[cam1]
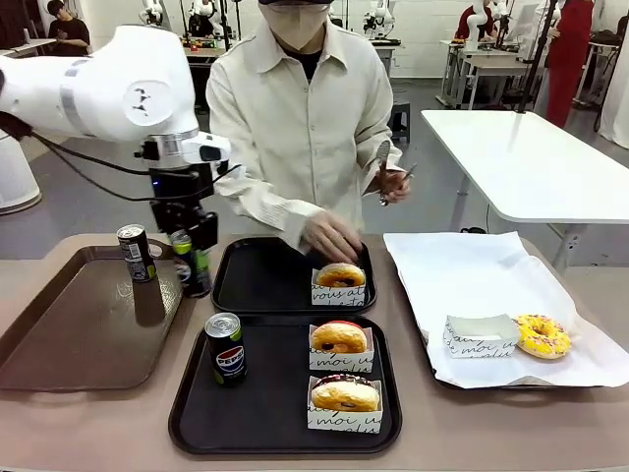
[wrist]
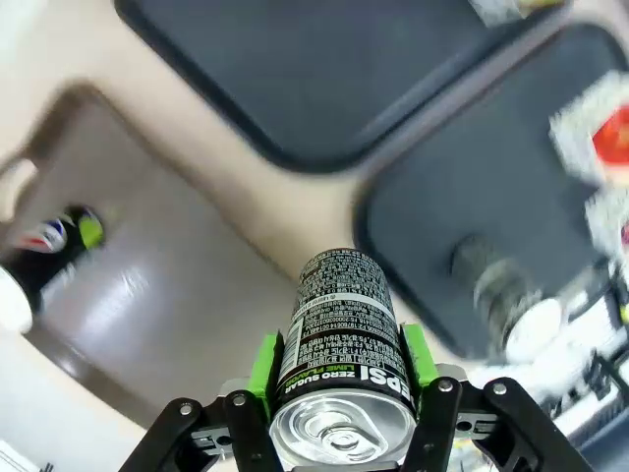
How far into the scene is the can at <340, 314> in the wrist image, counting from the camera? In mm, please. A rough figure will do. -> 125 millimeters.
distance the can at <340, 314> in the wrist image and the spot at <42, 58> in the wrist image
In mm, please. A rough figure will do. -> 307 millimeters.
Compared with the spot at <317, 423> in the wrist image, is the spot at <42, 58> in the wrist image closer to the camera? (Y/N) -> N.
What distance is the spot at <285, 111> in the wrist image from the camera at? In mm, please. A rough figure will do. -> 239 millimeters.
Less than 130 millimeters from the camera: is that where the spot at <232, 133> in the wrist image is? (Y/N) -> N.
